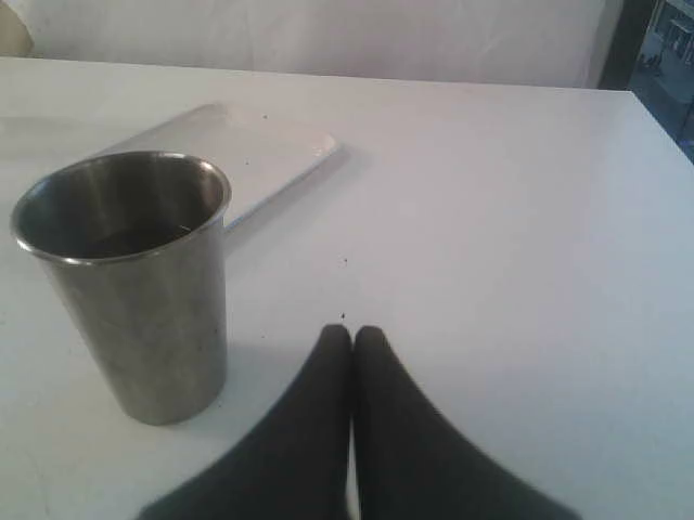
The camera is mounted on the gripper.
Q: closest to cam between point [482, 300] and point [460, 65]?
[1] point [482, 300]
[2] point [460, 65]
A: 1
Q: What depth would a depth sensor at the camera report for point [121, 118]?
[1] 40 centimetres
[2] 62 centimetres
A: 2
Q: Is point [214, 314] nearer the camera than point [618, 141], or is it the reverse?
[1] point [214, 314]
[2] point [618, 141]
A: 1
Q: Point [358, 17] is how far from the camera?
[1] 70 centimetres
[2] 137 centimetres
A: 1
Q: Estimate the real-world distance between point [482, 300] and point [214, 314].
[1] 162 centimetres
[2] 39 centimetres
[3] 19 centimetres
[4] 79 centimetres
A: 3
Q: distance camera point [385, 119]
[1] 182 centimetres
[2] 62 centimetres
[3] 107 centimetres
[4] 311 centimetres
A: 2
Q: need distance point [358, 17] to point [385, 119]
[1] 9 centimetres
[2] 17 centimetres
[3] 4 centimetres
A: 2
